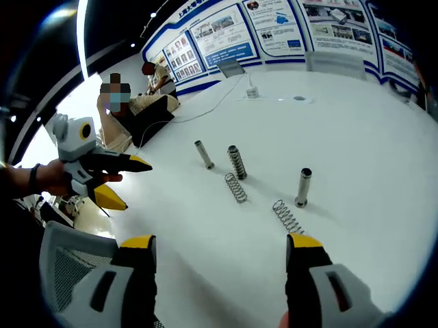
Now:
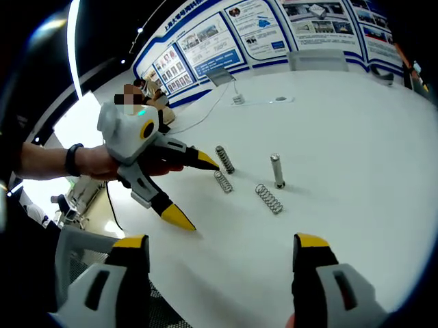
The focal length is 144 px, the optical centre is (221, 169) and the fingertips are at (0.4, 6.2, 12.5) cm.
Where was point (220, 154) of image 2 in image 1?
[233, 156]
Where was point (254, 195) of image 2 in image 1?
[270, 210]
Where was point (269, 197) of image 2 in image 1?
[287, 216]
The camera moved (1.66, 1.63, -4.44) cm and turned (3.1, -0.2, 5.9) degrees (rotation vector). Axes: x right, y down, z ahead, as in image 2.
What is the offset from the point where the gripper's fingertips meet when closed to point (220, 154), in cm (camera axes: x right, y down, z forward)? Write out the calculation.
In image 1: (233, 156)
Lens distortion: small
Without the rotation = (233, 156) rotated by (-3.1, 0.2, -5.9) degrees = (232, 163)
Shift in x = 232 − 220 = 12 px
Pixels from centre = 232 − 221 = 11 px
Depth = (focal length × move right − pixels from centre × move ahead) ÷ shift = (144 × 1.66 − 11 × (-4.44)) ÷ 12 = (239.04 − (-48.84)) ÷ 12 = 287.88 ÷ 12 = 24.0 cm
Right of the camera = (x − centre x) × depth ÷ focal length = (220 − 221) × 24.0 ÷ 144 = -0.2 cm
Down from the camera = (y − centre y) × depth ÷ focal length = (154 − 169) × 24.0 ÷ 144 = -2.5 cm
Offset = (right, down, depth) − fingertips = (-0.2, -2.5, 24.0) − (0.4, 6.2, 12.5) = (-0.6, -8.7, 11.5) cm
Between the fingers? no
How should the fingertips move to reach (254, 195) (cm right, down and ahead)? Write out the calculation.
In image 1: (270, 210)
Lens distortion: too large to triangulate
Estimated depth ≈ 21.0 cm
Right of the camera ≈ 5.0 cm
Down from the camera ≈ 3.9 cm
Offset = (right, down, depth) − fingertips = (5.0, 3.9, 21.0) − (0.4, 6.2, 12.5) = (4.6, -2.3, 8.5) cm
Between the fingers? no
